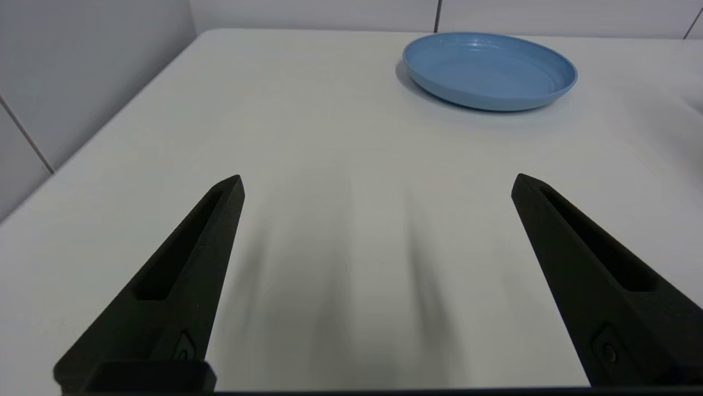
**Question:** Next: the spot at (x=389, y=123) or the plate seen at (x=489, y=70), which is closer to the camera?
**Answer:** That would be the spot at (x=389, y=123).

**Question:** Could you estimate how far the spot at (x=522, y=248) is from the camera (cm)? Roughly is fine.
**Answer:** That's 24 centimeters.

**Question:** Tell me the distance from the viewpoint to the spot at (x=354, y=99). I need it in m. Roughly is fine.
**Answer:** Somewhere near 0.40 meters.

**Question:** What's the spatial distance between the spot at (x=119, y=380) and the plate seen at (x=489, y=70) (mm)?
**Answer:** About 495 millimeters.

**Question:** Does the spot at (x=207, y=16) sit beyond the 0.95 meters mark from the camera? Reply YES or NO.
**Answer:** NO.

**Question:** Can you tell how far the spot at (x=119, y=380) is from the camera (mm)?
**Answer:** Estimated at 57 millimeters.

